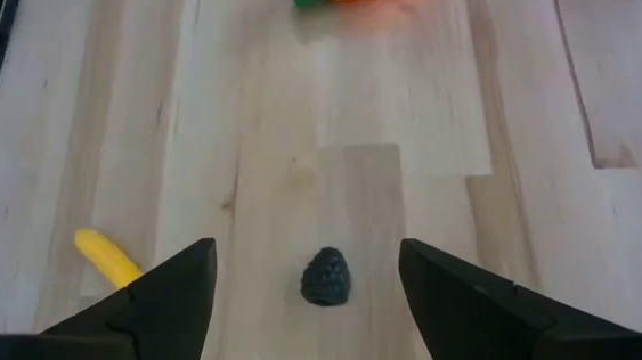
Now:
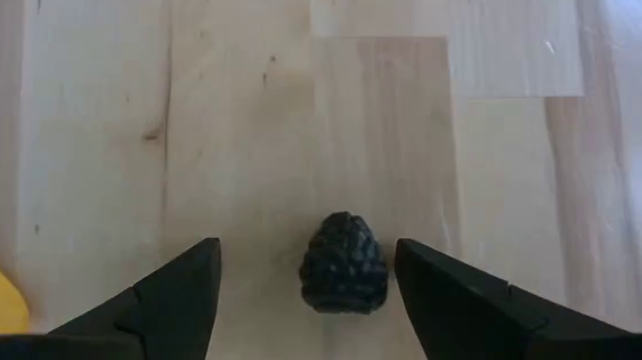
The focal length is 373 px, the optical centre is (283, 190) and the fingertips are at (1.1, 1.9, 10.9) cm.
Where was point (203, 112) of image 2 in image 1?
[255, 191]
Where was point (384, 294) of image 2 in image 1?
[348, 294]
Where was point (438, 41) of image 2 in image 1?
[393, 146]
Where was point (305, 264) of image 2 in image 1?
[302, 274]
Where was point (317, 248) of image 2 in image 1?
[310, 265]
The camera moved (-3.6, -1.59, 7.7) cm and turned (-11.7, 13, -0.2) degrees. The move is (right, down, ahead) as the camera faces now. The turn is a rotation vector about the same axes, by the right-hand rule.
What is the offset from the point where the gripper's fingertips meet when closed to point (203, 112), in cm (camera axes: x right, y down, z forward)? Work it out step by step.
Same point in image 1: (255, 191)
Lens distortion: small
With the camera's turn undone = (255, 191) rotated by (11.7, -13, 0.2) degrees = (165, 111)
Disparity in x = 165 - 203 = -38 px
Pixels from centre = 165 - 283 = -118 px
Depth = (focal length · move right - pixels from centre · move ahead) / disparity = (373 · (-3.6) - (-118) · 7.7) / (-38) = (-1342.8 - (-908.6)) / (-38) = -434.2 / (-38) = 11.4 cm
Right of the camera = (x - centre x) · depth / focal length = (203 - 283) · 11.4 / 373 = -2.4 cm
Down from the camera = (y - centre y) · depth / focal length = (112 - 190) · 11.4 / 373 = -2.4 cm
From the fingertips = (right, down, depth) - fingertips = (-2.4, -2.4, 11.4) - (1.1, 1.9, 10.9) = (-3.5, -4.3, 0.5) cm
Between the fingers? no
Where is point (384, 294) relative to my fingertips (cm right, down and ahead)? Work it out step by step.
Same point in image 1: (348, 294)
Lens distortion: small
With the camera's turn undone = (348, 294) rotated by (11.7, -13, 0.2) degrees = (261, 214)
Disparity in x = 261 - 384 = -123 px
Pixels from centre = 261 - 283 = -22 px
Depth = (focal length · move right - pixels from centre · move ahead) / disparity = (373 · (-3.6) - (-22) · 7.7) / (-123) = (-1342.8 - (-169.4)) / (-123) = -1173.4 / (-123) = 9.5 cm
Right of the camera = (x - centre x) · depth / focal length = (384 - 283) · 9.5 / 373 = 2.6 cm
Down from the camera = (y - centre y) · depth / focal length = (294 - 190) · 9.5 / 373 = 2.6 cm
From the fingertips = (right, down, depth) - fingertips = (2.6, 2.6, 9.5) - (1.1, 1.9, 10.9) = (1.5, 0.7, -1.4) cm
Between the fingers? yes
